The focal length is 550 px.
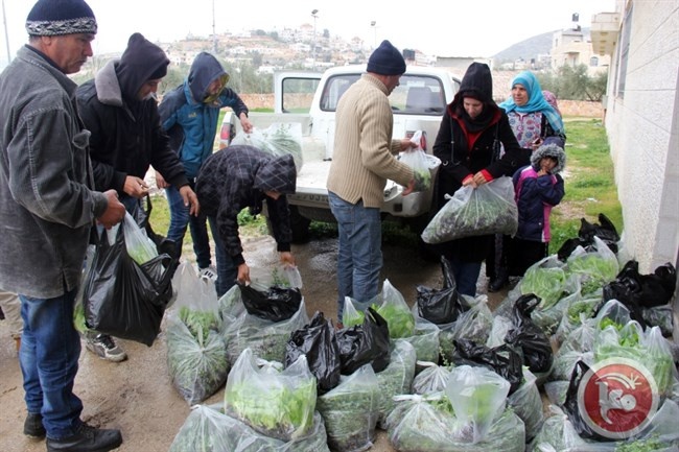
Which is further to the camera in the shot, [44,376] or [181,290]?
[181,290]

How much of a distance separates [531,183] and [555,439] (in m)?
2.33

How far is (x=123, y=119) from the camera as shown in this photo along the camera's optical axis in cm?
314

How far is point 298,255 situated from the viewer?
586cm

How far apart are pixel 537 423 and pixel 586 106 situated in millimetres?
32317

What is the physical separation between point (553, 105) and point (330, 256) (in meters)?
2.58

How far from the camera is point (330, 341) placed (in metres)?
2.77

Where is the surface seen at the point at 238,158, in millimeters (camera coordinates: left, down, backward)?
(596, -401, -3281)

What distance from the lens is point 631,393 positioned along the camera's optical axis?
8.14 ft

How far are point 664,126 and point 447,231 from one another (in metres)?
1.72

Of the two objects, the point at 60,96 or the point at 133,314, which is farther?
the point at 133,314

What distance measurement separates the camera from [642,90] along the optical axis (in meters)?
6.06

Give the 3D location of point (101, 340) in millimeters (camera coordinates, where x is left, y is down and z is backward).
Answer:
(1567, 757, -3658)

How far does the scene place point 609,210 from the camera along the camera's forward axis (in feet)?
24.0

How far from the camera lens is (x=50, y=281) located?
2.42 metres

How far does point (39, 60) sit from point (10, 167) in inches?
18.9

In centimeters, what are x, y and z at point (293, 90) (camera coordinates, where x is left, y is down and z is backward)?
(55, -161, -659)

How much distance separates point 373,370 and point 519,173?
7.95 ft

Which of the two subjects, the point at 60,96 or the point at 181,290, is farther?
the point at 181,290

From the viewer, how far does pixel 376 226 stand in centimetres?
348

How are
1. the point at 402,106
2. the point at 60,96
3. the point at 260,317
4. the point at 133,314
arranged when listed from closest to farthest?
the point at 60,96
the point at 133,314
the point at 260,317
the point at 402,106

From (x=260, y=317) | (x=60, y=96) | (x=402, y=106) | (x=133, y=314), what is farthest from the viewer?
(x=402, y=106)

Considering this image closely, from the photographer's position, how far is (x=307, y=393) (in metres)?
2.51
